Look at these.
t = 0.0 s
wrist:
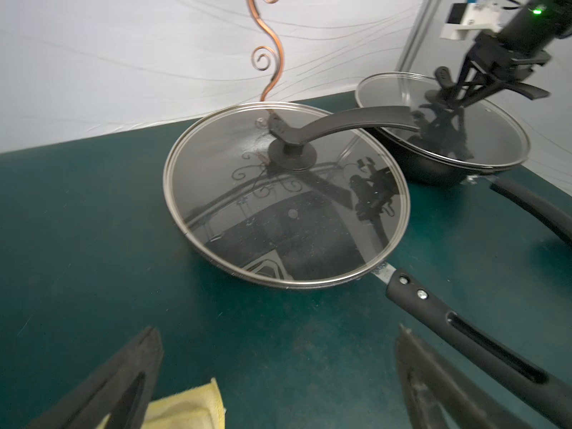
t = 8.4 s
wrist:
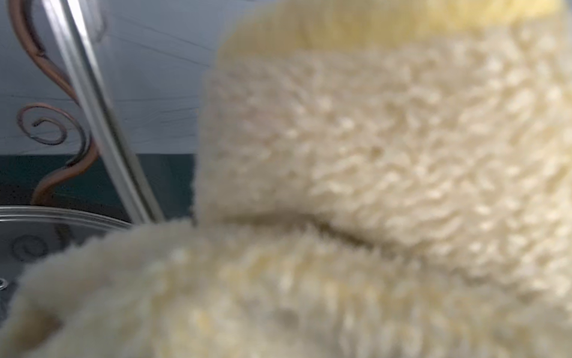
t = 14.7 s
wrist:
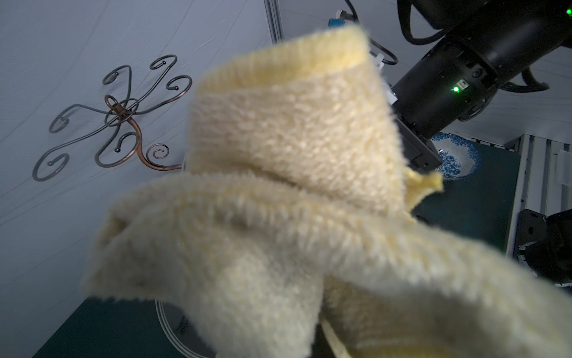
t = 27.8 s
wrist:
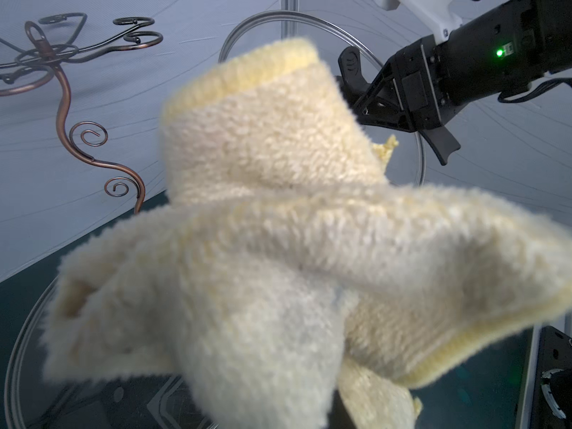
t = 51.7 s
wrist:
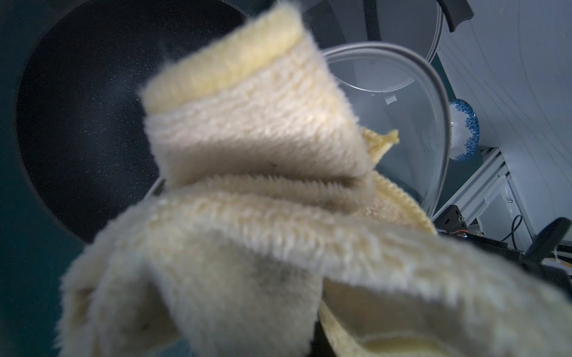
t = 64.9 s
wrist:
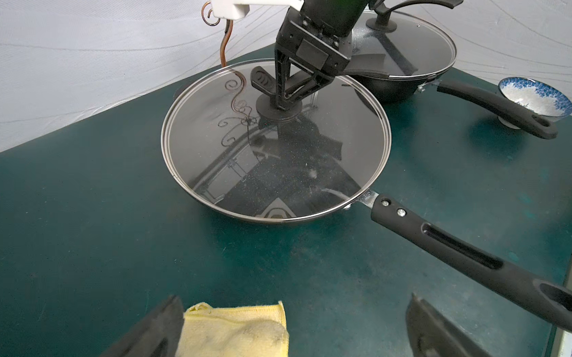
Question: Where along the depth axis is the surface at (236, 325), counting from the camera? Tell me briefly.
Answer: I'd estimate 241mm.

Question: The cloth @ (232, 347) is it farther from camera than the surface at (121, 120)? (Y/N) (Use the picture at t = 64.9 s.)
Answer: N

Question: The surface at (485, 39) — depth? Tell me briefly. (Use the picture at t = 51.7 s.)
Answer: About 409mm.

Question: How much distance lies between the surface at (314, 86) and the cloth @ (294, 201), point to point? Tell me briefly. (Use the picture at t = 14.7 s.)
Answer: Just about 27mm.

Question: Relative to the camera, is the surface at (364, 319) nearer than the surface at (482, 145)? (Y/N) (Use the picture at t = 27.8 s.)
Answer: Y

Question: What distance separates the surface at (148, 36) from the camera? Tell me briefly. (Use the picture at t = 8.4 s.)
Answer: Depth: 471mm.

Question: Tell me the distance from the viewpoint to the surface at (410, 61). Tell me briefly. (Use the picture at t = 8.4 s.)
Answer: I'd estimate 48mm.

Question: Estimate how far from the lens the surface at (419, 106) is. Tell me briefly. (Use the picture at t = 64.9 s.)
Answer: The camera is 484mm from the surface at (419, 106).

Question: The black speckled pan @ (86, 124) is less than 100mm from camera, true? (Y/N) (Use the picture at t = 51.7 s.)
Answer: N

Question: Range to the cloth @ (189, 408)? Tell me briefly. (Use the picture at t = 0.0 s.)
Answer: The depth is 214mm.

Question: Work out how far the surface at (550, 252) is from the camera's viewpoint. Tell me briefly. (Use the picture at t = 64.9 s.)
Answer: The surface at (550, 252) sits about 293mm away.

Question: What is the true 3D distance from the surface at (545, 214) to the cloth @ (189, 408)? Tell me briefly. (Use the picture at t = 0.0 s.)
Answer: The distance is about 455mm.

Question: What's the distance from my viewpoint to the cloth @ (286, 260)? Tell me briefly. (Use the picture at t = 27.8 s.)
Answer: 53mm.

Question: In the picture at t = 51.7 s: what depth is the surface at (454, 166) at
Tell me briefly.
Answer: 467mm from the camera.

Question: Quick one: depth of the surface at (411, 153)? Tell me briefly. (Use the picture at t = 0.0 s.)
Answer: The depth is 398mm.

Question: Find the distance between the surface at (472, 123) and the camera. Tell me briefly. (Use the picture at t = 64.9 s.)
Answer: That's 449mm.

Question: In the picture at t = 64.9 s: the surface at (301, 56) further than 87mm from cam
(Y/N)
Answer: Y

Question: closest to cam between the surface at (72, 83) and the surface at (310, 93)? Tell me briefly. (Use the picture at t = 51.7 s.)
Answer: Looks like the surface at (310, 93).

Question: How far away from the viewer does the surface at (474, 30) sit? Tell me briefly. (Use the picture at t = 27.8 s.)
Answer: The camera is 158mm from the surface at (474, 30).

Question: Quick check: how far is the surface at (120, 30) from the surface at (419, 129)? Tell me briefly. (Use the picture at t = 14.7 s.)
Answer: Close to 525mm.

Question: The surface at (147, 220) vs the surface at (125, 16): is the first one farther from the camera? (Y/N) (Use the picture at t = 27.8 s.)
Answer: N

